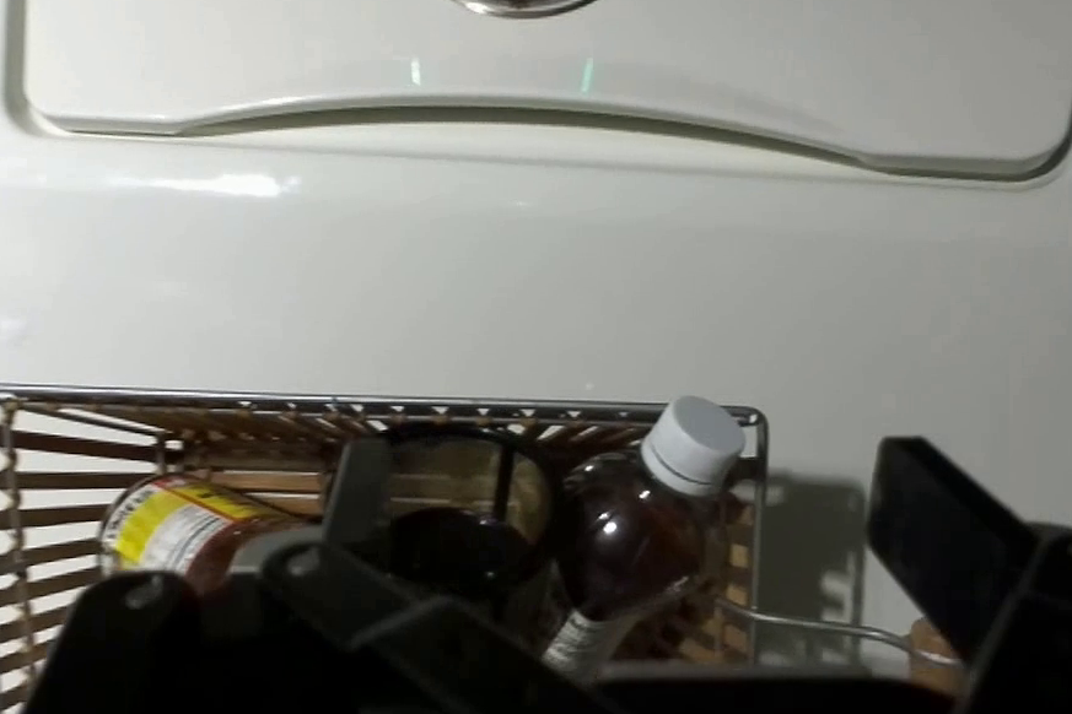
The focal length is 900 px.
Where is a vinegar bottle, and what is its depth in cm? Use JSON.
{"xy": [647, 488], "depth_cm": 33.1}
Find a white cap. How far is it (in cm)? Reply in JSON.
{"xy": [690, 448], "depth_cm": 31.0}
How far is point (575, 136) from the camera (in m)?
0.44
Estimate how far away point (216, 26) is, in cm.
48.5
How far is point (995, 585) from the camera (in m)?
0.12
